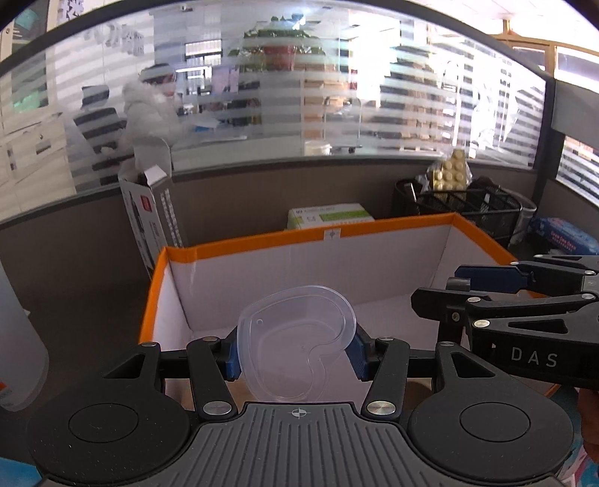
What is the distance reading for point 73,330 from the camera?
24.7cm

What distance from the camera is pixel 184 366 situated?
8.5 cm

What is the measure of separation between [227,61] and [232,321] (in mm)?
263

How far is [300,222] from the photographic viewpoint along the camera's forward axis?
1.024 feet

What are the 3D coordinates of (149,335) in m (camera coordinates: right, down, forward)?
(-0.088, 0.045, 0.142)

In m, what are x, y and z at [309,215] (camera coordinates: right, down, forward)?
(0.010, -0.049, 0.321)

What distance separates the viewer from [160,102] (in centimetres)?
23.0

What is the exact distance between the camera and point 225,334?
26.1 cm

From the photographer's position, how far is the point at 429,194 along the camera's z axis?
1.005ft

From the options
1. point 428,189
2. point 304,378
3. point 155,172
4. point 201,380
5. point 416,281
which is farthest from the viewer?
point 428,189

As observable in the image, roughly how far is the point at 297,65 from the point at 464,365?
298 millimetres

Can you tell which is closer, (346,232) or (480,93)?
(346,232)

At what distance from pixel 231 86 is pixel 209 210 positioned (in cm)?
14.1

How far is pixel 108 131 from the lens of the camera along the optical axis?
22.7 centimetres

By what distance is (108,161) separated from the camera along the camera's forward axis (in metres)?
0.246

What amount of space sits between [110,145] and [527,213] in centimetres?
59.7

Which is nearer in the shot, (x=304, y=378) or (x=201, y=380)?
(x=201, y=380)

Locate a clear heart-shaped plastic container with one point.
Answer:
(296,337)
